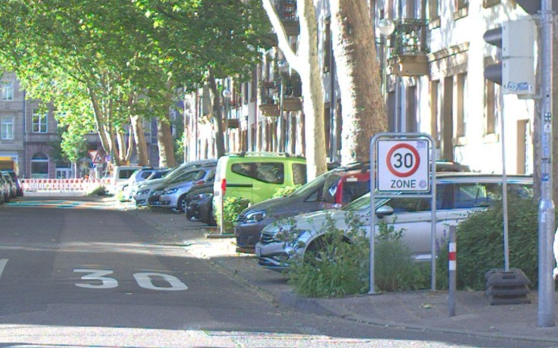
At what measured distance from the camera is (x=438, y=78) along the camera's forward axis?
58.1 metres

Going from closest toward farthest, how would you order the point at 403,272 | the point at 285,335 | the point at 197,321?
the point at 285,335, the point at 197,321, the point at 403,272

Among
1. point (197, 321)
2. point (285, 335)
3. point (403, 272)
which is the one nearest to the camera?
point (285, 335)

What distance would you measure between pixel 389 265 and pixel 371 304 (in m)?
0.68

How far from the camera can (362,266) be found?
79.1ft

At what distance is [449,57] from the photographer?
55937mm

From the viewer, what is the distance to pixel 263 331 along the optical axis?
65.6 ft

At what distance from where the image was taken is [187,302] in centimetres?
2371

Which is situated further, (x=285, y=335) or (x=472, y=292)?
(x=472, y=292)

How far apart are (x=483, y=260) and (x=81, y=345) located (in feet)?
23.6

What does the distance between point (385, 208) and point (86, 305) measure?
6.48 meters

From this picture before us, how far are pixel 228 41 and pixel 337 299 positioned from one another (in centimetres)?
4400

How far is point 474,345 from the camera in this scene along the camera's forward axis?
1915 cm

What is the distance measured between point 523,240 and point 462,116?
31050mm

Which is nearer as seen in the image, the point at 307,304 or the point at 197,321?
the point at 197,321

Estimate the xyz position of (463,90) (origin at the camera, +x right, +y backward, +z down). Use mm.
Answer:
(4856, -54458, -2177)

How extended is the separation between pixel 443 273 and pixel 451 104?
33.0m

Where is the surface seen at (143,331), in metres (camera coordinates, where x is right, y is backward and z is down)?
(-1.31, -19.77, 1.51)

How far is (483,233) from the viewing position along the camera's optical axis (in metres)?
24.1

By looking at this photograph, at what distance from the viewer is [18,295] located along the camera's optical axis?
2421 centimetres

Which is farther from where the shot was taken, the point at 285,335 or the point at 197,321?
the point at 197,321

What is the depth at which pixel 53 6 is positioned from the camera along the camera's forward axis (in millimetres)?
71950

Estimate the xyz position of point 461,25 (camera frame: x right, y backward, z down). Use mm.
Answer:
(4795, -54545, -3892)
